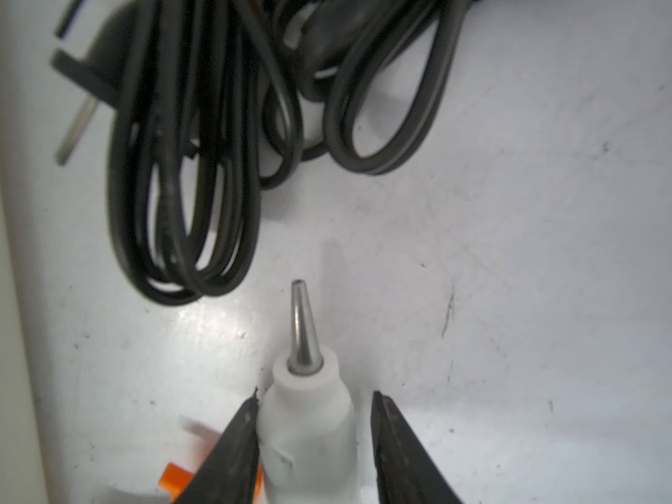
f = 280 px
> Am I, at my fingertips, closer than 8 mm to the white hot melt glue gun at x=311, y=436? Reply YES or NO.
NO.
